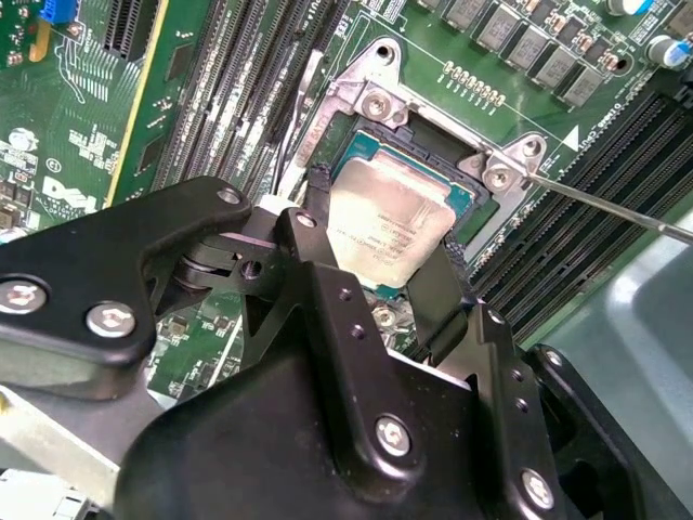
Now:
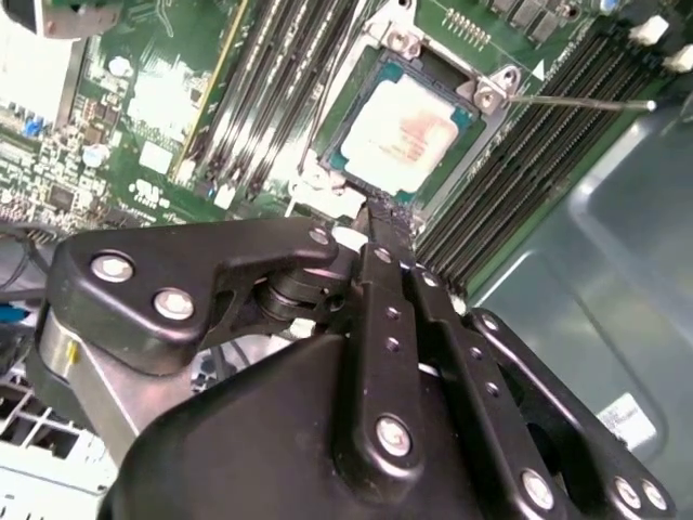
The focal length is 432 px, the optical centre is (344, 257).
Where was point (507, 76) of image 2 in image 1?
[528, 146]
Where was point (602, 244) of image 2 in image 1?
[655, 374]
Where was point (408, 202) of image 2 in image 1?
[394, 296]
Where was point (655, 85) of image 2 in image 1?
out of view
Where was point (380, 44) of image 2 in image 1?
[353, 110]
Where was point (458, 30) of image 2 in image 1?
[460, 90]
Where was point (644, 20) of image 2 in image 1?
out of view
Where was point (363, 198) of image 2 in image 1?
hidden
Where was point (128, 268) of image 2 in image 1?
on the gripper
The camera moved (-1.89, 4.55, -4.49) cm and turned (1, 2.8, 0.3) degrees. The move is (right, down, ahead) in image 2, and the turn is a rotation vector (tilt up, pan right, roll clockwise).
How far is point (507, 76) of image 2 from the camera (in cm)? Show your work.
In image 1: (528, 146)
Lens distortion: small
Corrected for the turn = (528, 146) rotated by (-1, -2.8, -0.3) degrees = (502, 155)
Parallax in y = 155 - 76 = 79 px
Pixels from centre = 155 - 257 = -102 px
Depth = (focal length * move down - pixels from centre * move ahead) / parallax = (432 * 4.55 - (-102) * (-4.49)) / 79 = (1965.6 - 457.98) / 79 = 1507.62 / 79 = 19.1 cm
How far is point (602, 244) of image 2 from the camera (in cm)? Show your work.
In image 1: (655, 374)
Lens distortion: small
Corrected for the turn = (655, 374) rotated by (-1, -2.8, -0.3) degrees = (626, 377)
Parallax in y = 377 - 244 = 133 px
Pixels from centre = 377 - 257 = 120 px
Depth = (focal length * move down - pixels from centre * move ahead) / parallax = (432 * 4.55 - 120 * (-4.49)) / 133 = (1965.6 - (-538.8)) / 133 = 2504.4 / 133 = 18.8 cm
